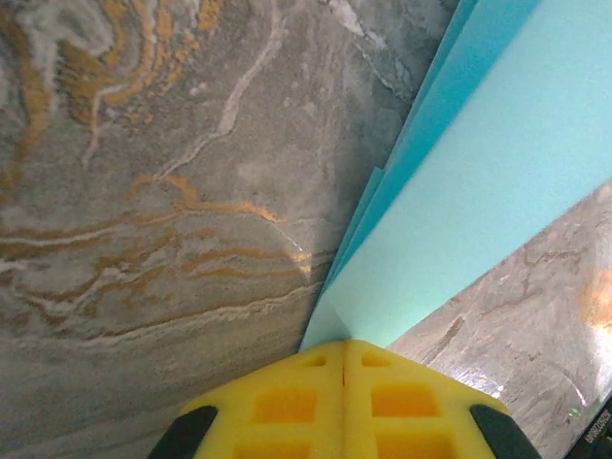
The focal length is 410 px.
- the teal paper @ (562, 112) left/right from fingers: right: 3.9 centimetres
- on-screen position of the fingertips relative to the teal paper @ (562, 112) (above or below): below
